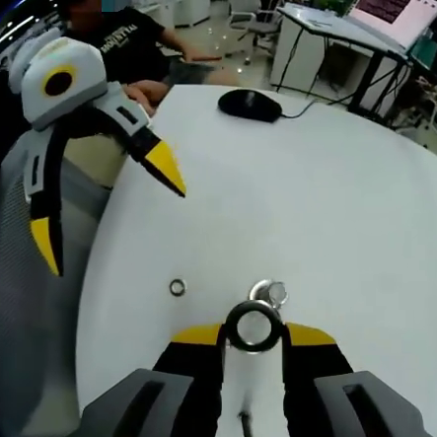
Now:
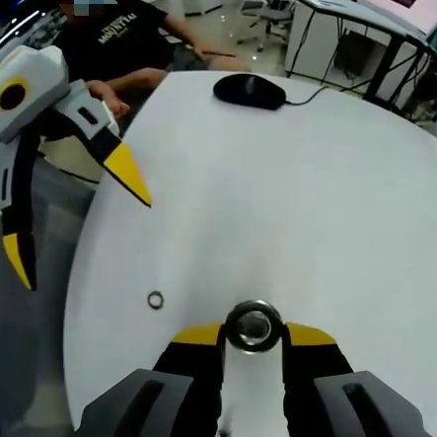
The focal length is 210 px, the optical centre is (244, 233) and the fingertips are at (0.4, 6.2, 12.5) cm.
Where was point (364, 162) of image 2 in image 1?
[351, 166]
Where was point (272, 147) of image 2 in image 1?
[272, 154]
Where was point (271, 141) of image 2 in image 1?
[271, 149]
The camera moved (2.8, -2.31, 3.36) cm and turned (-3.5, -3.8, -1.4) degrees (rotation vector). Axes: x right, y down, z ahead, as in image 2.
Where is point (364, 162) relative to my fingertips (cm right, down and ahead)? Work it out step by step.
Same point in image 1: (351, 166)
Lens distortion: too large to triangulate
Depth ≈ 24.5 cm
Right of the camera ≈ 16.6 cm
Down from the camera ≈ -9.9 cm
Offset = (right, down, depth) - fingertips = (16.6, -9.9, 24.5) - (0.4, 6.2, 12.5) = (16.2, -16.1, 12.0) cm
Between the fingers? no
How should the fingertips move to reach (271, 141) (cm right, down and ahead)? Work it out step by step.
Same point in image 1: (271, 149)
Lens distortion: small
With the camera's turn undone = (271, 149) rotated by (3.5, 3.8, 1.4) degrees = (289, 134)
Parallax in x = 289 - 271 = 18 px
Pixels from centre = 289 - 244 = 45 px
Depth = (focal length × move right - pixels from centre × move ahead) / parallax = (210 × 2.8 - 45 × 3.36) / 18 = (588 - 151.2) / 18 = 436.8 / 18 = 24.3 cm
Right of the camera ≈ 3.4 cm
Down from the camera ≈ -11.5 cm
Offset = (right, down, depth) - fingertips = (3.4, -11.5, 24.3) - (0.4, 6.2, 12.5) = (3.0, -17.7, 11.8) cm
Between the fingers? no
